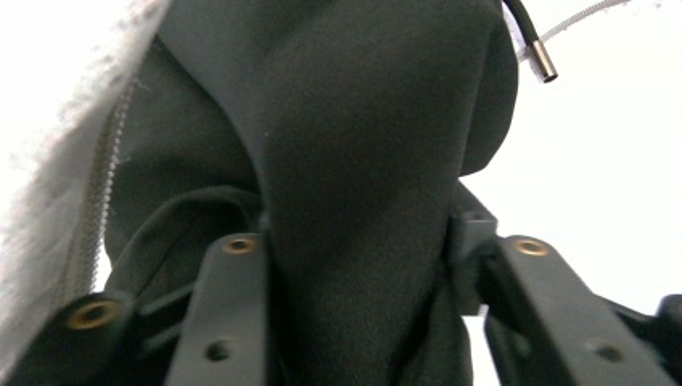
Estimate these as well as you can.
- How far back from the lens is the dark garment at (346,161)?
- Roughly 70 millimeters.
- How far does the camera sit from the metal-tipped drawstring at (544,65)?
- Estimated at 150 millimeters.
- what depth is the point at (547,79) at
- Around 148 millimeters.
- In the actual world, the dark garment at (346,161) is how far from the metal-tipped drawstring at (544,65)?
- It comes to 128 millimeters.
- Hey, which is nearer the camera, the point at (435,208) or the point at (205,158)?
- Looks like the point at (435,208).
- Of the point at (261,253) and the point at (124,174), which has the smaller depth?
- Closer: the point at (261,253)
